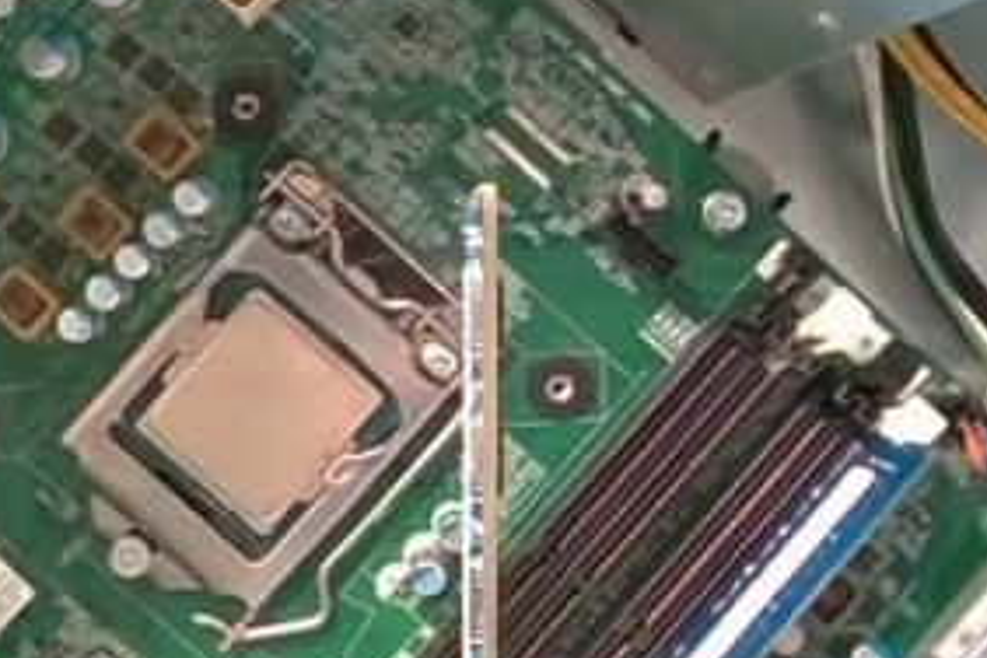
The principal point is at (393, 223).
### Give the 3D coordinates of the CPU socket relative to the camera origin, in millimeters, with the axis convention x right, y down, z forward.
-19, 30, 242

